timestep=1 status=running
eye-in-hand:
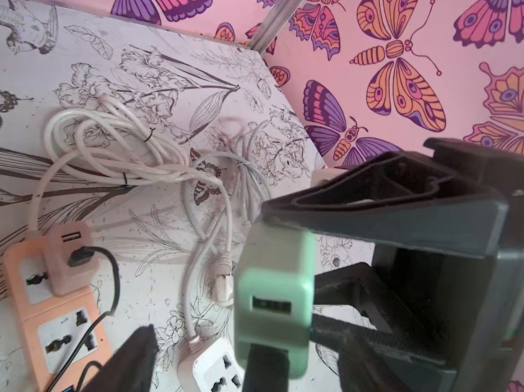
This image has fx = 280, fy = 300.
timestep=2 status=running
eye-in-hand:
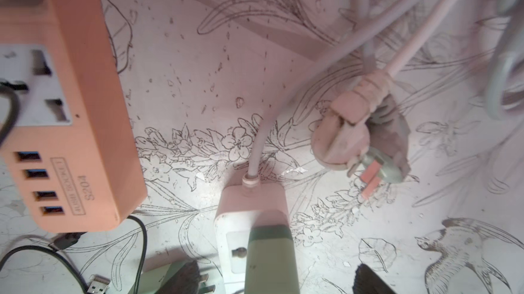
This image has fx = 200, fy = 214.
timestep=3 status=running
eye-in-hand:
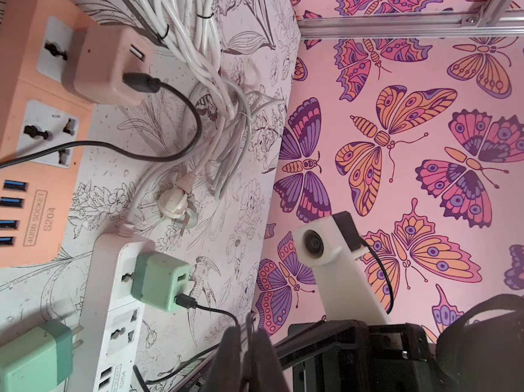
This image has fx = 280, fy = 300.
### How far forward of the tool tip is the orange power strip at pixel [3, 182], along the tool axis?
8.3 cm

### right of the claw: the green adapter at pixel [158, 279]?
no

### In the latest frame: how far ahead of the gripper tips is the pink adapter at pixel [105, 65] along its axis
11.5 cm

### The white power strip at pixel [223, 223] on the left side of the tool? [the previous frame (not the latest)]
yes

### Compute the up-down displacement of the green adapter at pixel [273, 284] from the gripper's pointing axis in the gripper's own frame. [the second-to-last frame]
down 0.2 cm

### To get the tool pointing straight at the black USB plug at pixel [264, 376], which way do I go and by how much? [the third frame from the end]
right 0.5 cm, down 0.7 cm

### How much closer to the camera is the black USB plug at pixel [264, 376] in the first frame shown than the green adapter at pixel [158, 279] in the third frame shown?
16.2 cm

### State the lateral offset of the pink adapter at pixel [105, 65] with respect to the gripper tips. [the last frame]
left 8.4 cm

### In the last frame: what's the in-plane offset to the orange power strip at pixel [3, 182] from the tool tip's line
left 14.1 cm, up 1.6 cm

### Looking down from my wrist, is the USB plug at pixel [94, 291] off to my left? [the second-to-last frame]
yes

